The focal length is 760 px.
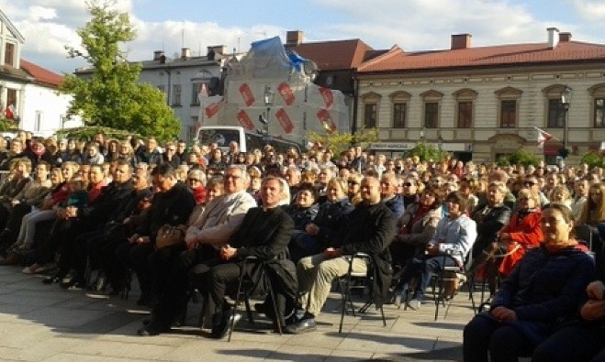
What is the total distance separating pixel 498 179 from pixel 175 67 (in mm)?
54380

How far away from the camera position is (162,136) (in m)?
41.1

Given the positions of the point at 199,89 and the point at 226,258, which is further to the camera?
the point at 199,89

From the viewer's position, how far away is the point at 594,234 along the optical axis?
7.57 metres

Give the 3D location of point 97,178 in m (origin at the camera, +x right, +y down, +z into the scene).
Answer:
(-2.81, -0.04, 10.52)

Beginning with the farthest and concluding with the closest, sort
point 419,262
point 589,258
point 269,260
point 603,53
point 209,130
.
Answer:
point 603,53 → point 209,130 → point 419,262 → point 269,260 → point 589,258

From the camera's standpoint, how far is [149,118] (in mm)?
39248

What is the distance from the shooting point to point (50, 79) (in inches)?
2190

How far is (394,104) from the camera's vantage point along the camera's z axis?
5029cm

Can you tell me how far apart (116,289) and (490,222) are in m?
4.40

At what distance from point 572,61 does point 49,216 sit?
126 ft

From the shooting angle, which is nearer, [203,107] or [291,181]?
[291,181]

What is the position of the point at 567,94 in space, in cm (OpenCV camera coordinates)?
(918, -299, 2613)

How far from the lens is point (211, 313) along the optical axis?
7072mm

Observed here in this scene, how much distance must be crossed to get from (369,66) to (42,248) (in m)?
42.7

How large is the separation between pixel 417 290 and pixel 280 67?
41.0m

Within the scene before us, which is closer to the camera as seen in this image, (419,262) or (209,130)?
(419,262)

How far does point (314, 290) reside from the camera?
7.32 m

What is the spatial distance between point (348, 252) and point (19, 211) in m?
6.47

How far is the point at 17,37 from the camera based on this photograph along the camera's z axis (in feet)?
164

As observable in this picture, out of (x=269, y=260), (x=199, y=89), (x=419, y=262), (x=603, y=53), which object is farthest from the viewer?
(x=199, y=89)

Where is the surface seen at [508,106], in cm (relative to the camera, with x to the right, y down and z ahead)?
(1255, -454, 4614)

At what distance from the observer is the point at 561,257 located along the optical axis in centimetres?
498
